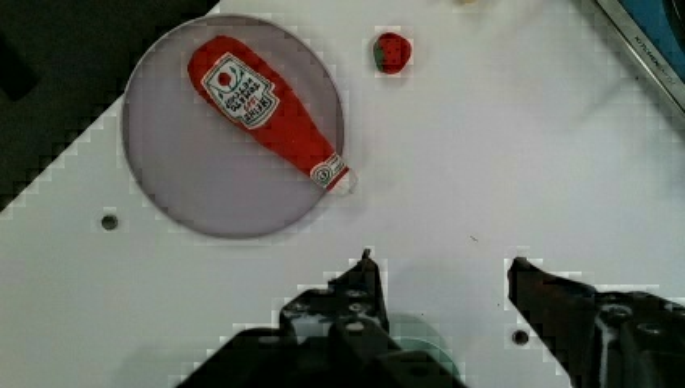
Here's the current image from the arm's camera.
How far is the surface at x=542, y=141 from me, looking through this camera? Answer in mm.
The camera is 565 millimeters from the surface at x=542, y=141.
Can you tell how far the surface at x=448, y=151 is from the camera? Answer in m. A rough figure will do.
Maybe 0.56 meters.
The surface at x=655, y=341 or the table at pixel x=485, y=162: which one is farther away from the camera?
That's the table at pixel x=485, y=162.
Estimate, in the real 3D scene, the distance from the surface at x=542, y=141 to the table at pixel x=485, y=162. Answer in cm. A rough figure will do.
It's about 7 centimeters.
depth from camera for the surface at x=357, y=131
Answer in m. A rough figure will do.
The surface at x=357, y=131 sits about 0.55 meters away.
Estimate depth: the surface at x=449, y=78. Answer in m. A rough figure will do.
The depth is 0.56 meters.
